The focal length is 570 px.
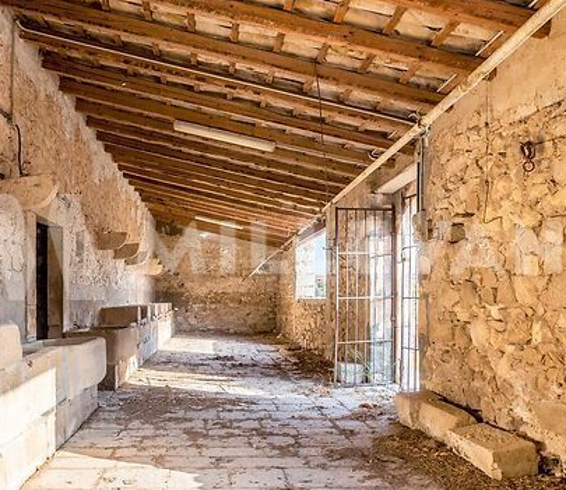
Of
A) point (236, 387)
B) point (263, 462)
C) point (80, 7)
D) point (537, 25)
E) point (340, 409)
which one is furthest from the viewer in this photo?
point (236, 387)

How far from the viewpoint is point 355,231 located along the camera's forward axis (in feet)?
26.0

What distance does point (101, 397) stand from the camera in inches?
230

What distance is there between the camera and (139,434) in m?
4.38

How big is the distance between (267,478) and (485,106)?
2.86 meters

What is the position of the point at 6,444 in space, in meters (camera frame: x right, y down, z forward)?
(-1.48, 1.07, 2.97)

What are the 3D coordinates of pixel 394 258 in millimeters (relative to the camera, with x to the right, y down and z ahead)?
(1439, 182, 7434)

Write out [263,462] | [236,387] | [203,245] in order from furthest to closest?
[203,245] > [236,387] > [263,462]

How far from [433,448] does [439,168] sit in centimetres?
220

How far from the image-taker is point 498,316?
3804 mm

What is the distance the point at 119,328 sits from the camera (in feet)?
22.8

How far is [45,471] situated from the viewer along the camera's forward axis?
345 centimetres

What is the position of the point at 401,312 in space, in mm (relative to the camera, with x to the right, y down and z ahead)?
(1515, 861, 7365)

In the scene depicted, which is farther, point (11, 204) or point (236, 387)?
point (236, 387)

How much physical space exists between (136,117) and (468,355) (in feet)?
15.9

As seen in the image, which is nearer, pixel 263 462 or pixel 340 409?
pixel 263 462

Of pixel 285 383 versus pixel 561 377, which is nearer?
pixel 561 377

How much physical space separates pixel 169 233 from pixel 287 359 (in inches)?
322

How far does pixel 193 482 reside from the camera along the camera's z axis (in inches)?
131

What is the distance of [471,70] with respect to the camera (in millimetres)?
3926

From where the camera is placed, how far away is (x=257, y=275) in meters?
16.8

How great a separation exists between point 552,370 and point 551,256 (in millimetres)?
641

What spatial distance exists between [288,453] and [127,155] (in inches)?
249
